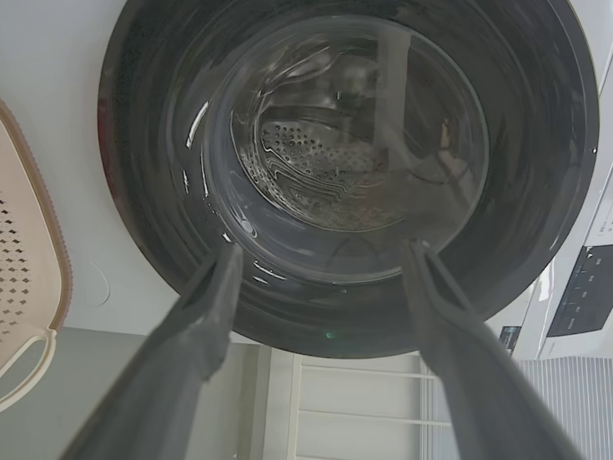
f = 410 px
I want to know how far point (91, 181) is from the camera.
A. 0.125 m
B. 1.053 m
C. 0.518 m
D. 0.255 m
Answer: C
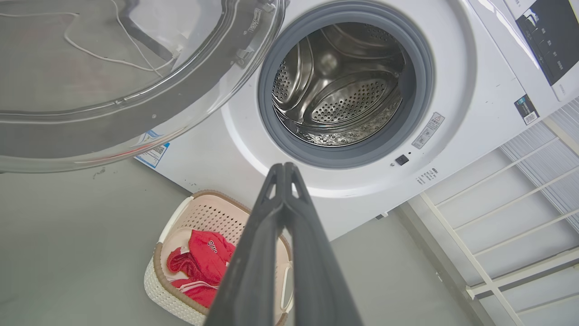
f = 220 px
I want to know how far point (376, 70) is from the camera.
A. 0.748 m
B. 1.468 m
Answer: A
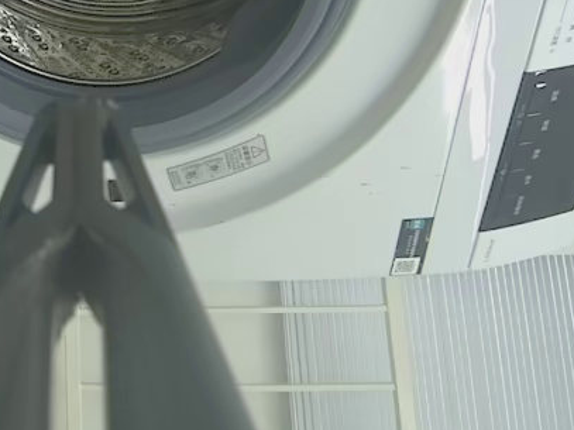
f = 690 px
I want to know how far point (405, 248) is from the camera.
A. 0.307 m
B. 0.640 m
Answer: B
